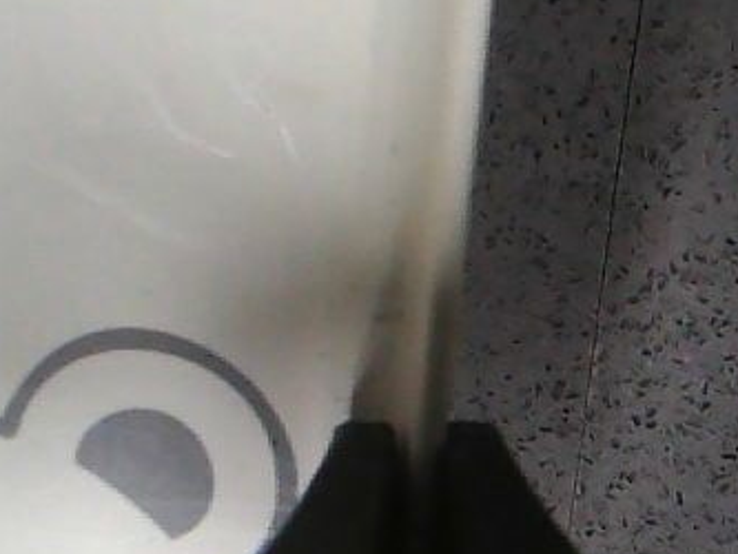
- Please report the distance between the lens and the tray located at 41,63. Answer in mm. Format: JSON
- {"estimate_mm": 133}
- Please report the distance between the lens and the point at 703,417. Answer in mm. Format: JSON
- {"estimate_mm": 247}
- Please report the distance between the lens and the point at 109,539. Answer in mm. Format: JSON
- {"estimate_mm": 143}
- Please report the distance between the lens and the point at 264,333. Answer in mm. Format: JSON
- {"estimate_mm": 136}
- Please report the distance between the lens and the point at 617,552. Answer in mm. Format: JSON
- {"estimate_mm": 251}
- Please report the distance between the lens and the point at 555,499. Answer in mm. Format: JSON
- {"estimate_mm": 252}
